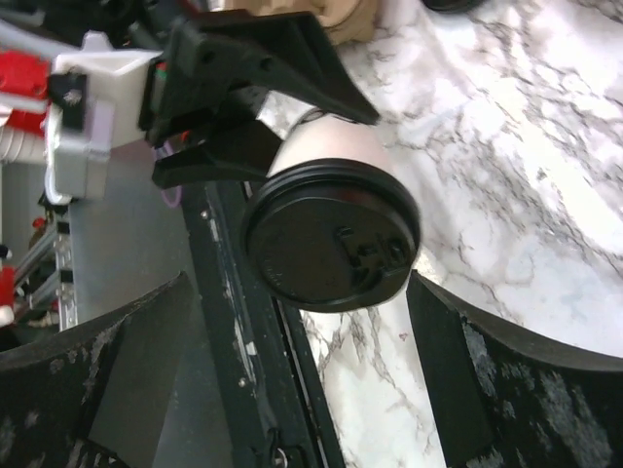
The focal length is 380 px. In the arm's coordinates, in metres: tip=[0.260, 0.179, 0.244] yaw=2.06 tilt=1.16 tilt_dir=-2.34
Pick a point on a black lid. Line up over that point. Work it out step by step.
Black lid: at (332, 224)
Where the gripper would land: (363, 291)
Offset right in the image ~ 0.003 m
Offset up in the image ~ 0.028 m
Image right, in the arm's axes = (cos(yaw), sin(yaw)) = (cos(2.06), sin(2.06)) = (-0.470, 0.883)
Image up, in the arm's axes = (-sin(yaw), cos(yaw)) = (-0.883, -0.470)
Move = offset right * image right + offset up * image up = 0.003 * (-0.470, 0.883) + 0.028 * (-0.883, -0.470) = (-0.026, -0.011) m
Target = tip + move = (0.260, 0.179) + (-0.026, -0.011) = (0.234, 0.168) m
Distance to move = sqrt((-0.026)**2 + (-0.011)**2) = 0.028 m
Lined up before the move (within 0.02 m)? 0.028 >= 0.02, so no
